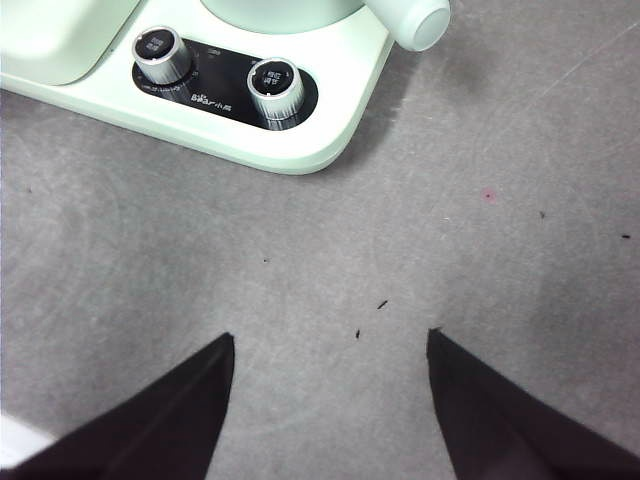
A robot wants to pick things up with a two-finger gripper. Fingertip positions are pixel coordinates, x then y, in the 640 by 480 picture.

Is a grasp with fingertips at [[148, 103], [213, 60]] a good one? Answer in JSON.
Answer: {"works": false, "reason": "slips"}

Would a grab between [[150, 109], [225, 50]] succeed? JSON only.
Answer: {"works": false, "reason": "slips"}

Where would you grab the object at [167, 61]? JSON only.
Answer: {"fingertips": [[129, 80], [201, 43]]}

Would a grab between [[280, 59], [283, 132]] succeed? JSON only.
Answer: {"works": true}

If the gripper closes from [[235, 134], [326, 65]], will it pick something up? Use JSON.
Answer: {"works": true}

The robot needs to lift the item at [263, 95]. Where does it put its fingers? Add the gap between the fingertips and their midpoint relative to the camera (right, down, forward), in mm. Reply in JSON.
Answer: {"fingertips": [[237, 106], [318, 84]], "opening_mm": 54, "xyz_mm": [-32, -92, 292]}

